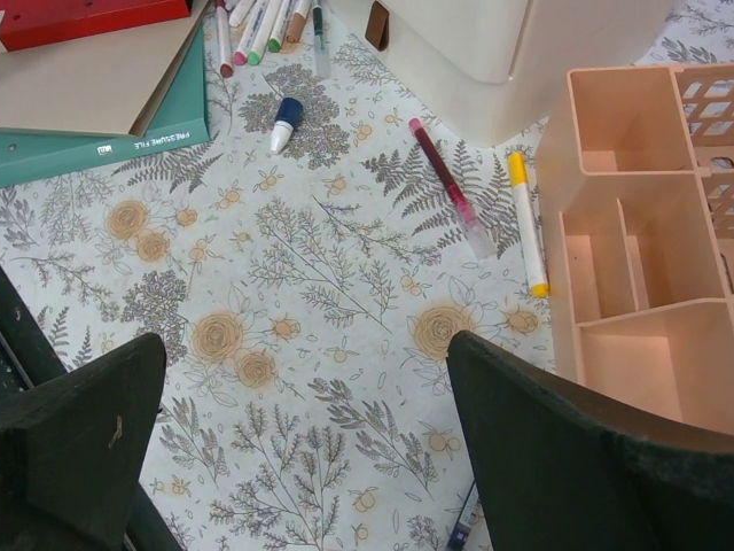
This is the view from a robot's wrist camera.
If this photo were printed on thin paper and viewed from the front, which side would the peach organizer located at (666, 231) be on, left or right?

Right

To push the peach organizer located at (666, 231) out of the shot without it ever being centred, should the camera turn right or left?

Left

